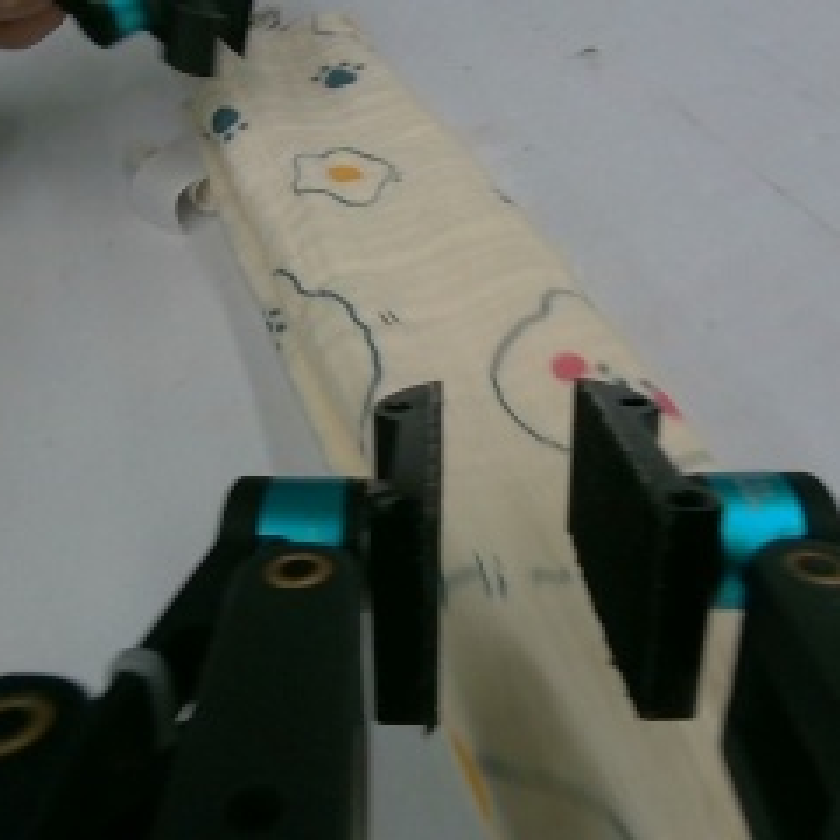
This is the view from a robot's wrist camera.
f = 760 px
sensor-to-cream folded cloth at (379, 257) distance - 21.4 cm.
